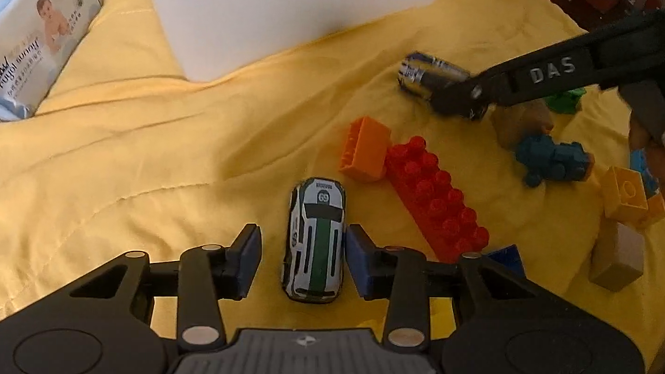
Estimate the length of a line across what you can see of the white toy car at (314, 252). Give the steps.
Real span ≈ 5.9 cm
Endpoints: (310, 303), (322, 178)
Apparent span = √((322 − 310)² + (303 − 178)²) = 126 px
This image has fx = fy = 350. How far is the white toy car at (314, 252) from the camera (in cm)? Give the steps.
Distance from the camera = focal length × real span / apparent span = 350 × 5.9 / 126 = 16.4 cm
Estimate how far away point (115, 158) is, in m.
0.20
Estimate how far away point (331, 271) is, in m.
0.15
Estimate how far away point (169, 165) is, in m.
0.20
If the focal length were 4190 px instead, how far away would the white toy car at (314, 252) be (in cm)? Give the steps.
Distance from the camera = focal length × real span / apparent span = 4190 × 5.9 / 126 = 196.2 cm
